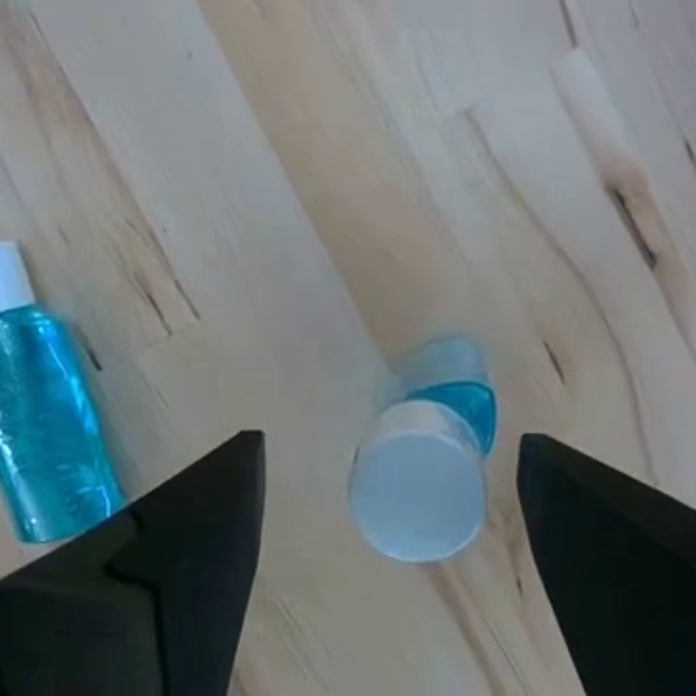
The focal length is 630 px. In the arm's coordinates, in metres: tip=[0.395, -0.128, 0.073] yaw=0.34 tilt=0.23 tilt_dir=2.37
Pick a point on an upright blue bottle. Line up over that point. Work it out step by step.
Upright blue bottle: at (420, 474)
Spot straight below the gripper: (393, 457)
Error right in the picture ≈ 0.004 m
Error up in the picture ≈ 0.000 m
Picture right, in the arm's axes = (cos(yaw), sin(yaw)) = (cos(0.34), sin(0.34)) = (0.943, 0.333)
Picture up, in the arm's axes = (-sin(yaw), cos(yaw)) = (-0.333, 0.943)
Move = error right * picture right + error up * picture up = 0.004 * (0.943, 0.333) + 0.000 * (-0.333, 0.943) = (0.004, 0.001) m
Goal = tip + move = (0.395, -0.128) + (0.004, 0.001) = (0.399, -0.127) m
Length of the move = sqrt(0.004^2 + 0.001^2) = 0.004 m
Lined up before moving (within 0.02 m)? 0.004 < 0.02, so yes
